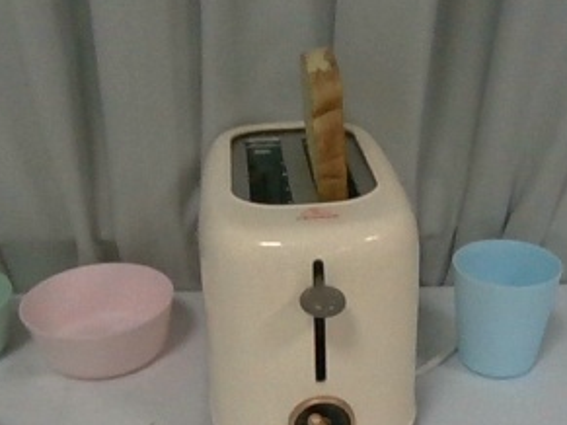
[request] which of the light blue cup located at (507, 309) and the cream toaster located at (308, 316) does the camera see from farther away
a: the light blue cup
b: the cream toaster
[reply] a
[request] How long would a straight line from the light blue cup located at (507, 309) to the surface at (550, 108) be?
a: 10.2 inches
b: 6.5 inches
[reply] b
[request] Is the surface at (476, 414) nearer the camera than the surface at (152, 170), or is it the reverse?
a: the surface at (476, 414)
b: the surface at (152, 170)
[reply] a
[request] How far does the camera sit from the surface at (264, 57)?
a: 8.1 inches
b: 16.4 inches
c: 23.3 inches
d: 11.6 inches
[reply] c
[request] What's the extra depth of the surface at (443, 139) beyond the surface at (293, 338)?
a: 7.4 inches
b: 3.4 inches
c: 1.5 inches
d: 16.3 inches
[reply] a
